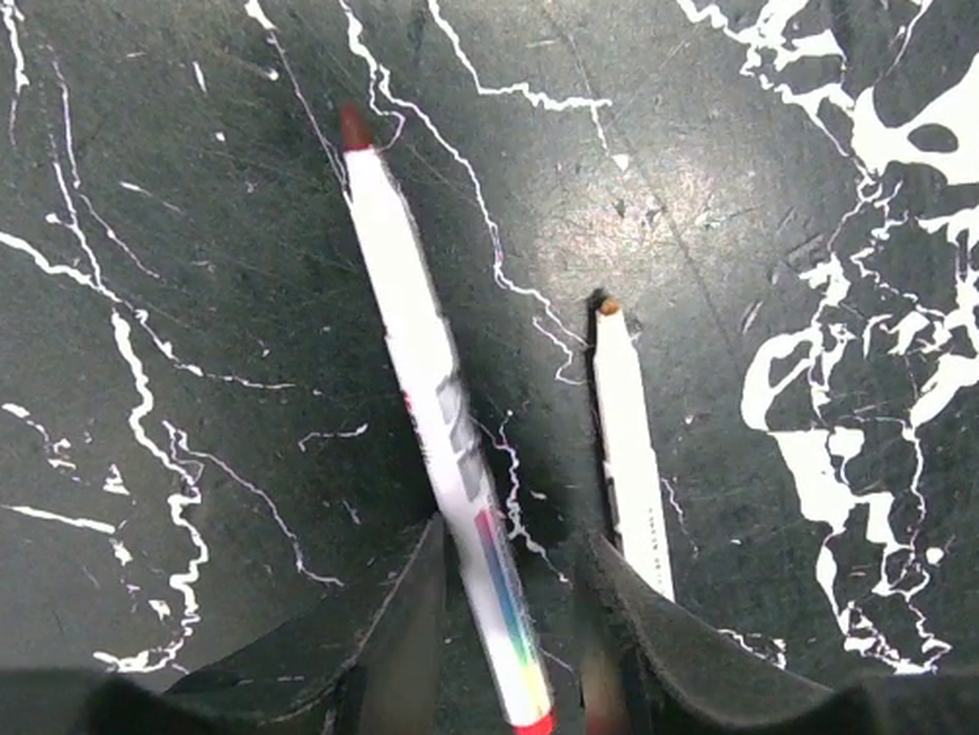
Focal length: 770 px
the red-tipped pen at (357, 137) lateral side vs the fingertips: left
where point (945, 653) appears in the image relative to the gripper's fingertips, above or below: below
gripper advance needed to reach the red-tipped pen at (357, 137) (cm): 2.9
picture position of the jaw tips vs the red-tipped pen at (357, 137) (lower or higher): lower
